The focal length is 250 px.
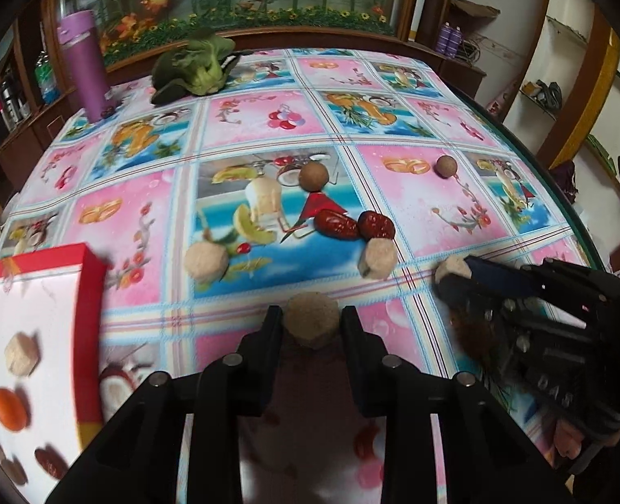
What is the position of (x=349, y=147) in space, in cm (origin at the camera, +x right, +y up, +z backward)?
(3.6, 9.6, -21.3)

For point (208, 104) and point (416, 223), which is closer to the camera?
point (416, 223)

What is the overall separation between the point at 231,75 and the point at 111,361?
41.1 cm

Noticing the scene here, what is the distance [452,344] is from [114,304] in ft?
0.687

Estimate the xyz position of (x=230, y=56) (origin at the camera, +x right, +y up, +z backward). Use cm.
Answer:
(-11.8, 29.2, -27.5)

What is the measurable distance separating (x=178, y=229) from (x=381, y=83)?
0.384m

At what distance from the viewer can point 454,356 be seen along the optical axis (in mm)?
120

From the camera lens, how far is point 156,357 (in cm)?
10.8

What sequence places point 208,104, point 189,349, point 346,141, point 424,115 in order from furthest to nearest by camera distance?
point 424,115 > point 208,104 > point 346,141 > point 189,349

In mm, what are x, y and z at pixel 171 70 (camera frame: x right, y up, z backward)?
(-170, 223, -212)

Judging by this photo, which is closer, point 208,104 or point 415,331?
point 415,331

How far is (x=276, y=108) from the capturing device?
0.248 meters

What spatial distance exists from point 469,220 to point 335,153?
13.0 cm

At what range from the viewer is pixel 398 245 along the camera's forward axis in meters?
0.159

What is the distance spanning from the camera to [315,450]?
9.2 centimetres

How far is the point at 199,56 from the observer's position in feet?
0.718

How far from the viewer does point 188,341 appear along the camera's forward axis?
0.381 ft

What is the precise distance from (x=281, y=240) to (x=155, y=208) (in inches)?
4.05

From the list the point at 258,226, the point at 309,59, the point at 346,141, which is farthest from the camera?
the point at 309,59

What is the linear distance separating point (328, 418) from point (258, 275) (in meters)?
0.087

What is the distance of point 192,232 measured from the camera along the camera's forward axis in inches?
6.03

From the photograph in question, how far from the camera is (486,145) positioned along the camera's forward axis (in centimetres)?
26.8

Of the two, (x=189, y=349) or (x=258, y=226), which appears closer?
(x=189, y=349)
